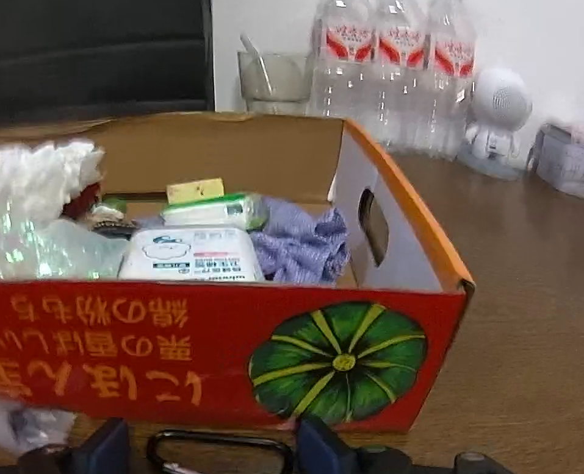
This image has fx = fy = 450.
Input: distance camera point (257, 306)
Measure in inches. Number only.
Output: 5.1
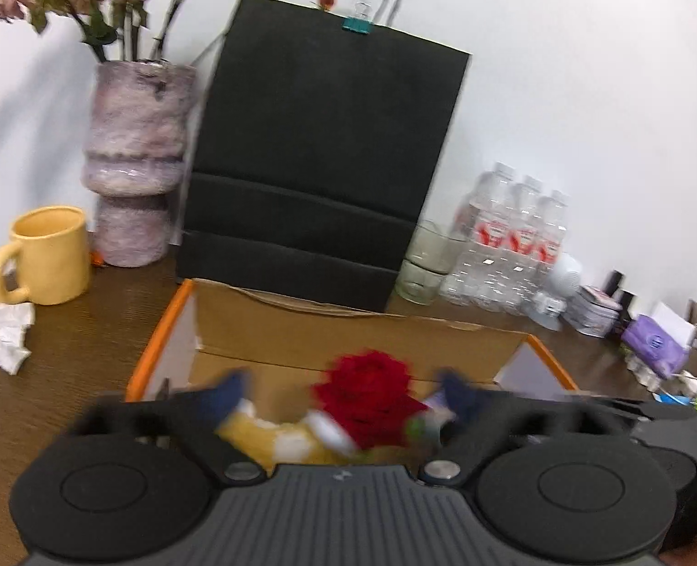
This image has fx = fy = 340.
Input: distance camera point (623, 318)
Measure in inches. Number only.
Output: 22.3
